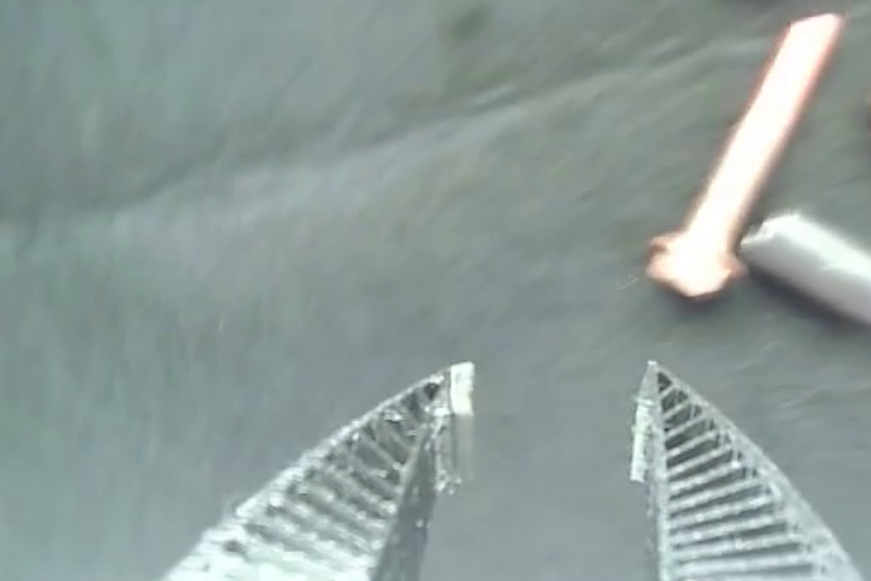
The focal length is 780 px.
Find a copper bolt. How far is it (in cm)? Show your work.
Position in the image: (693, 261)
Endpoints: (677, 290), (842, 27)
Size in pixels = √((842 - 677)² + (290 - 27)²) = 310 px
True size ≈ 7.5 cm
Distance = focal length · true size / size in pixels = 780 · 7.5 / 310 = 18.9 cm
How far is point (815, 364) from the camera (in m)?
0.19
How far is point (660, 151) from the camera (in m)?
0.18
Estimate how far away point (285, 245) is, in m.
0.19
